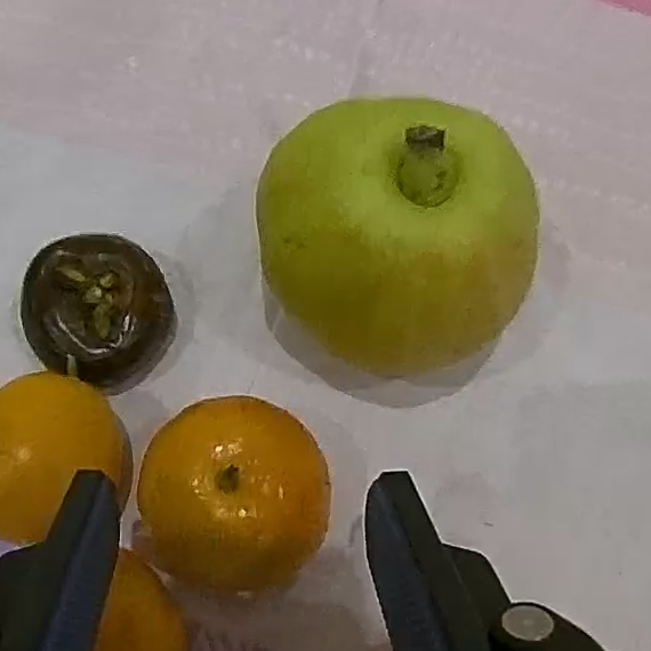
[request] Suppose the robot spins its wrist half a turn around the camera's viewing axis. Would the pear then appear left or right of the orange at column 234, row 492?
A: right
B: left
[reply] B
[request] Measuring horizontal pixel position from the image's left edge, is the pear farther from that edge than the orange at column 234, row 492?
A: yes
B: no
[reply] A
